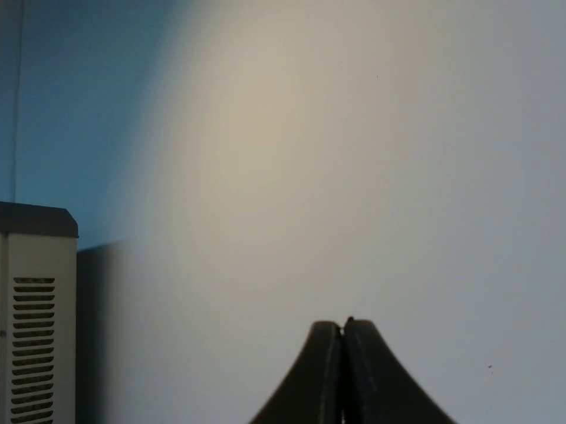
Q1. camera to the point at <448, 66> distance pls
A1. Roughly 668 millimetres

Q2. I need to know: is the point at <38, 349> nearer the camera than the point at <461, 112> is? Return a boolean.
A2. False

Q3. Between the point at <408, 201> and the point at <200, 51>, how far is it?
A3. Roughly 517 millimetres

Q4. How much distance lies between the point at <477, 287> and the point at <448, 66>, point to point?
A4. Roughly 280 millimetres

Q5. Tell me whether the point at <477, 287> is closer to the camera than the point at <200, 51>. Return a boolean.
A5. True

